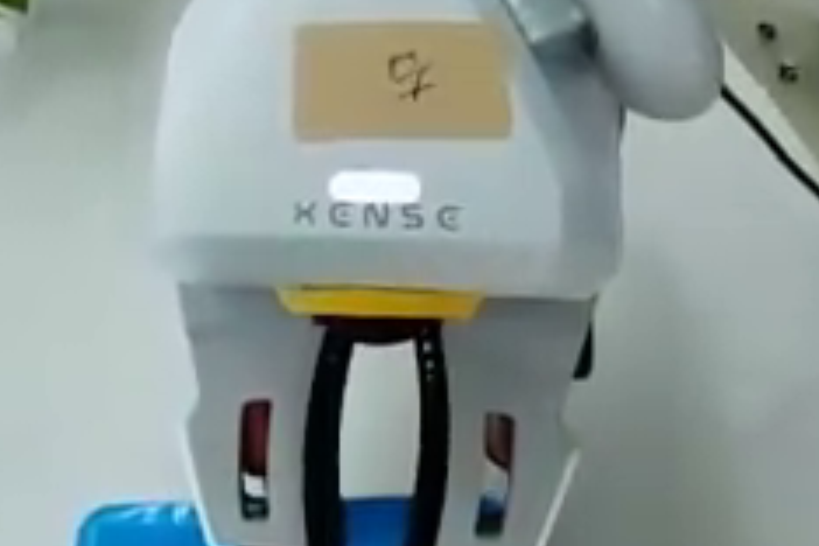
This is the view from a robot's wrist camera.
What does the tan label at pixel 365,78 measure lengthwise?
1. 0.025 meters
2. 0.006 meters
3. 0.012 meters
1
